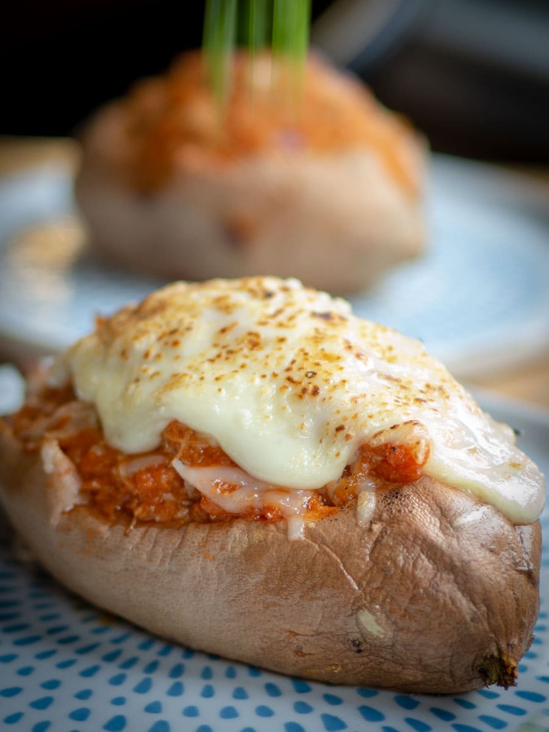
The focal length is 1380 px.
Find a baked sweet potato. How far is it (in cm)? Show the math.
Position in the image: (254, 179)
Edges: (81, 168), (421, 191)
Apparent span = √((421 − 81)² + (191 − 168)²) = 341 px
Real span ≈ 11.0 cm
Distance from the camera = focal length × real span / apparent span = 1380 × 11.0 / 341 = 44.5 cm
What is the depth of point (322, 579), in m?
0.26
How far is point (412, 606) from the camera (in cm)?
25.3
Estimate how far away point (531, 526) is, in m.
0.26
